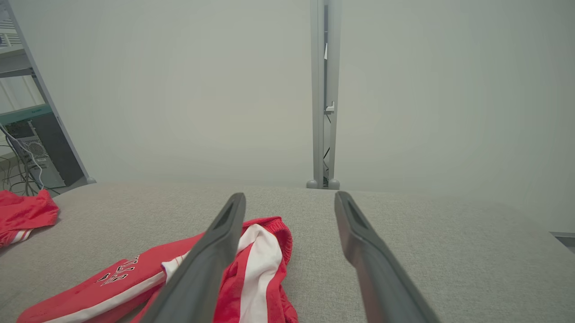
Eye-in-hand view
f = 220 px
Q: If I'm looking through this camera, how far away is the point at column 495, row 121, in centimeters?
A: Approximately 59.4 centimeters.
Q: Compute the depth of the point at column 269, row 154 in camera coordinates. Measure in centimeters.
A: 76.8 centimeters or so.
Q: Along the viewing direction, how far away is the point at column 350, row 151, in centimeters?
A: The depth is 72.4 centimeters.
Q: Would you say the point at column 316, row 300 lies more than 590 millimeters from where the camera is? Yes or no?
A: no
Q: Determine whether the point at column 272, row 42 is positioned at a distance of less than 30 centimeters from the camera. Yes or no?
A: no
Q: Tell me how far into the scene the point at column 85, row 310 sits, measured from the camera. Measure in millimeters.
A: Close to 203 millimeters.
